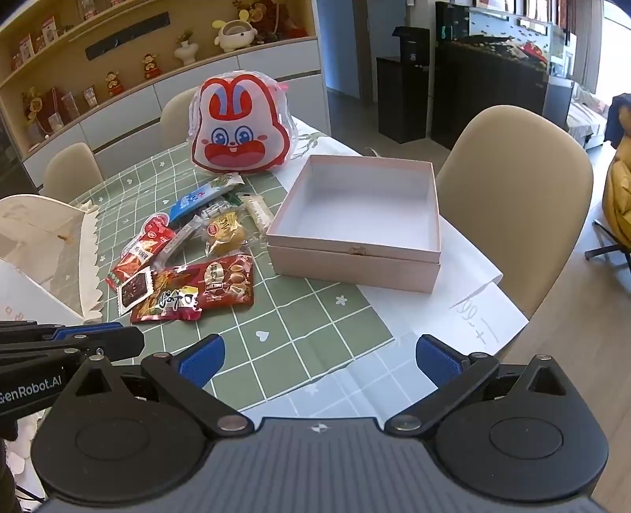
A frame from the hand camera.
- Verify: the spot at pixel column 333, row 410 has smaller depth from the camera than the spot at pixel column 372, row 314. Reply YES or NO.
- YES
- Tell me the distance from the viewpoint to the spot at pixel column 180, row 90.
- 1.104 m
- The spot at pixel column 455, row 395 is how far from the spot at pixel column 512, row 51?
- 2.194 m
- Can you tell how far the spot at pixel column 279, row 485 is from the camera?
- 0.039 m
